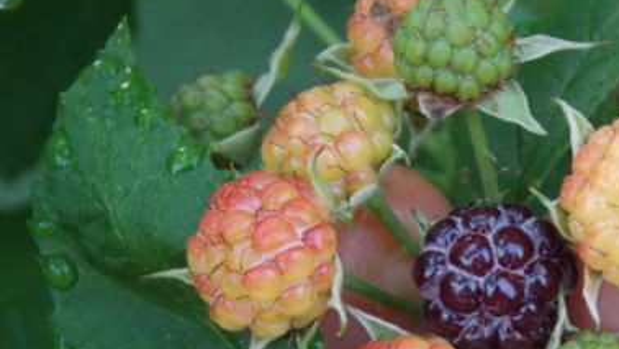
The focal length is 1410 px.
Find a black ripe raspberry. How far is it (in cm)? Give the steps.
Location: (493, 279)
Edge pixels: (444, 218), (546, 341)
Size in pixels = √((546 - 444)² + (341 - 218)²) = 160 px
Actual size ≈ 1.3 cm
Distance from the camera = focal length · actual size / size in pixels = 1410 · 1.3 / 160 = 11.5 cm
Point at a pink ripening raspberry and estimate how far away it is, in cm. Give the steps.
Location: (264, 254)
Edge pixels: (261, 336), (267, 172)
Size in pixels = √((267 - 261)² + (336 - 172)²) = 164 px
Actual size ≈ 1.3 cm
Distance from the camera = focal length · actual size / size in pixels = 1410 · 1.3 / 164 = 11.2 cm
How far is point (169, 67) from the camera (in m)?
0.15
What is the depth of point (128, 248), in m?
0.12
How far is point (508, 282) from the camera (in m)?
0.11
